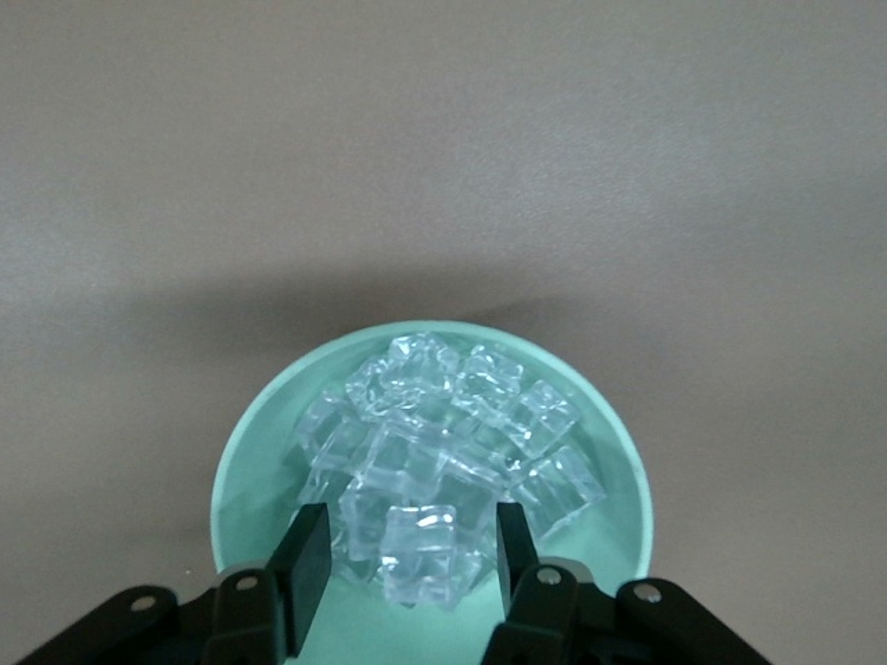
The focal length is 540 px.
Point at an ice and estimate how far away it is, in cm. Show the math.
Pixel: (559, 488)
Opposite edges: (537, 463), (573, 519)
Size in pixels = √((573 - 537)² + (519 - 463)²) = 67 px
Real size ≈ 2.3 cm
Depth = focal length × real size / size in pixels = 540 × 2.3 / 67 = 18.5 cm
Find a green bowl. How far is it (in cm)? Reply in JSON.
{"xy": [358, 629], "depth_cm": 19.5}
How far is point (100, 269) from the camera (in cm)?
20.9
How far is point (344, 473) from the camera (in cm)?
19.2
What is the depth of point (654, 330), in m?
0.205
